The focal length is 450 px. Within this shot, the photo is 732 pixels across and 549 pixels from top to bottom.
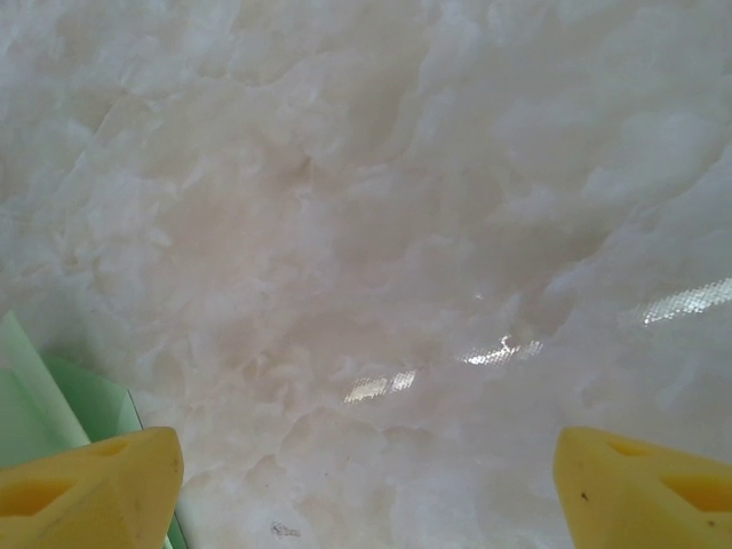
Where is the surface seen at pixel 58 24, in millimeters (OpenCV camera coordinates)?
(-184, -153, 266)

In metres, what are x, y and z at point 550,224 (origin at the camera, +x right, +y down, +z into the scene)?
(0.064, -0.019, 0.156)

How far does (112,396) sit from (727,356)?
25.4 cm

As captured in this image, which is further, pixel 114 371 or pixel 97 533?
pixel 114 371

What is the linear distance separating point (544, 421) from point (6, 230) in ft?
1.015

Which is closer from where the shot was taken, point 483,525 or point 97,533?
point 97,533

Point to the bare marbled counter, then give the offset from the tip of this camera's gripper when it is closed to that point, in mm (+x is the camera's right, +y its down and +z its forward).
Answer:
(378, 229), offset (4, -55, 86)

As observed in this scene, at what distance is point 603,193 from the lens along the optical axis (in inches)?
5.94

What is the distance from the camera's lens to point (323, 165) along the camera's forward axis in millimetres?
191

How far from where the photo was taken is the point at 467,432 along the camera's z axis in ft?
0.523

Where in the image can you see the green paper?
[52, 400]

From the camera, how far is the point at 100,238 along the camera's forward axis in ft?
0.777

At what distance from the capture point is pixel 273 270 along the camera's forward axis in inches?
7.68

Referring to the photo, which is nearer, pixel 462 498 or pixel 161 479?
pixel 161 479

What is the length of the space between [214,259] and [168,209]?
0.039 metres

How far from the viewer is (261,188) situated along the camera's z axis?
0.662ft

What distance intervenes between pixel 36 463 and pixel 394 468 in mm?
121

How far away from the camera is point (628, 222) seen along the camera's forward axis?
147 millimetres

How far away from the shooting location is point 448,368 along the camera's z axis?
164 mm
